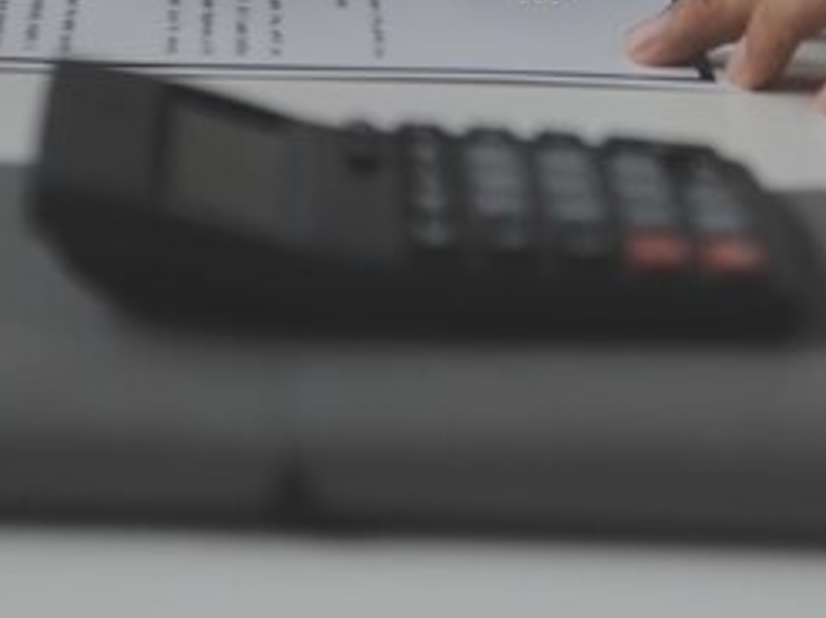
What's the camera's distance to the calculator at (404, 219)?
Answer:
approximately 62.3 centimeters
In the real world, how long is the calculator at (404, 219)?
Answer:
approximately 13.5 centimeters
